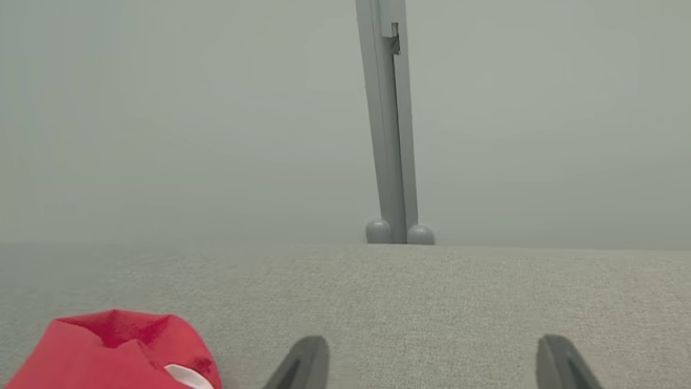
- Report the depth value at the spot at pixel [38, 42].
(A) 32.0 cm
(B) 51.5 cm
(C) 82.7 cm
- (C)
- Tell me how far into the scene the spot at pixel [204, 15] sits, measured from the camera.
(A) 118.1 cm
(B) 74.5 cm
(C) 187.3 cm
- (B)
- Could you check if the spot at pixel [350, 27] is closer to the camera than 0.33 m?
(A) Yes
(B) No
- (B)
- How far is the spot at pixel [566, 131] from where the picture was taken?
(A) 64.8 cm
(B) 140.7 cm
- (A)
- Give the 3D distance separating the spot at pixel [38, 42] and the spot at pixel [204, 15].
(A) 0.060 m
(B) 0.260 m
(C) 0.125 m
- (B)
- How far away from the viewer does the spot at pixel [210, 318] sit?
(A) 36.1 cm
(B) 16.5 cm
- (A)
